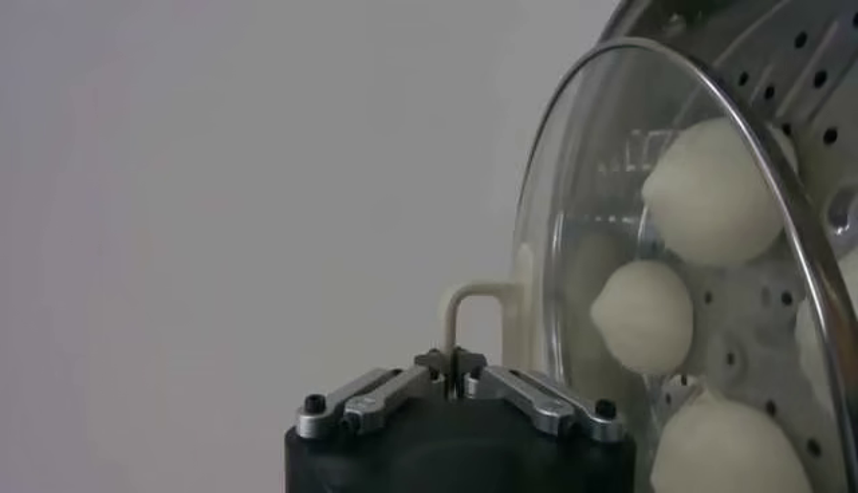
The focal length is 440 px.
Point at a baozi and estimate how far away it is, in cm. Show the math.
Location: (644, 314)
Opposite edges: (608, 278), (686, 356)
Apparent size = sqrt((686 - 608)^2 + (356 - 278)^2) = 110 px
Physical size: about 6.6 cm
Distance = focal length * physical size / apparent size = 440 * 6.6 / 110 = 26.4 cm
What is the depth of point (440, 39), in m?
0.50
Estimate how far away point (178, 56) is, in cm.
48.8
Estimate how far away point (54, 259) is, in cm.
50.2
